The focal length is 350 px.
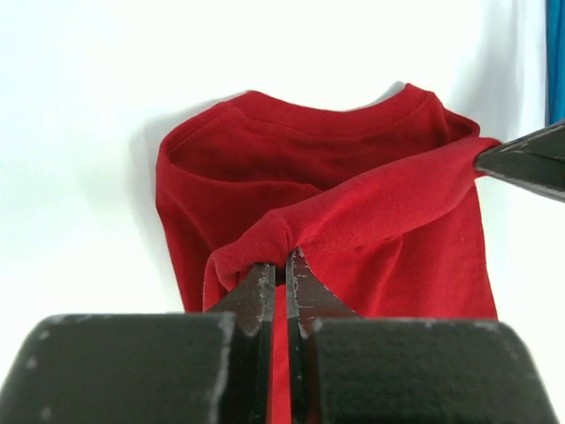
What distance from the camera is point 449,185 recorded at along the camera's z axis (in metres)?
0.225

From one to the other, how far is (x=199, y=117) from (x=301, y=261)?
0.106m

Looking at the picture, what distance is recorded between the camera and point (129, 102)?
16.7cm

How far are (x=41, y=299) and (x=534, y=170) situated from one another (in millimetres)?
312

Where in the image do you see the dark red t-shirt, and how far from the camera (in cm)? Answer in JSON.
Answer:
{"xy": [266, 169], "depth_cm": 20.0}

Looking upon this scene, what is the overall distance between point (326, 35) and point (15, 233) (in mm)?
208

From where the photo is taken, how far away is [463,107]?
0.995ft

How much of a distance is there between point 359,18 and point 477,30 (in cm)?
14.4

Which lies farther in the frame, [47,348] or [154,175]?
[154,175]

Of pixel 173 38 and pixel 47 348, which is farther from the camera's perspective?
pixel 173 38

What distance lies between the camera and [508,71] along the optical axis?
13.19 inches

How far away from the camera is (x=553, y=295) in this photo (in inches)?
17.20

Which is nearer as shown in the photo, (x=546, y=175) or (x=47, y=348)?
(x=47, y=348)

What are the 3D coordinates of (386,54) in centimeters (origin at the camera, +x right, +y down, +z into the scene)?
(7.7, -11.9, 25.1)

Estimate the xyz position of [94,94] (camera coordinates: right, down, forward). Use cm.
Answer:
(-9.0, -5.6, 15.9)

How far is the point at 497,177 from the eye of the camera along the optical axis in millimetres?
254

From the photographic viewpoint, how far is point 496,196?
34.5 cm

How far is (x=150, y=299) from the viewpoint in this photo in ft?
0.592
